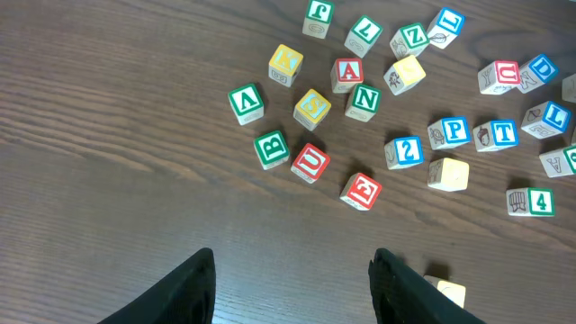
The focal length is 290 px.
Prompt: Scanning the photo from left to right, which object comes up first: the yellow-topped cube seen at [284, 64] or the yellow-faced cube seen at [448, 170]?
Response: the yellow-topped cube

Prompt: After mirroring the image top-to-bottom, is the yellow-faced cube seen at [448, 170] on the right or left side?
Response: right

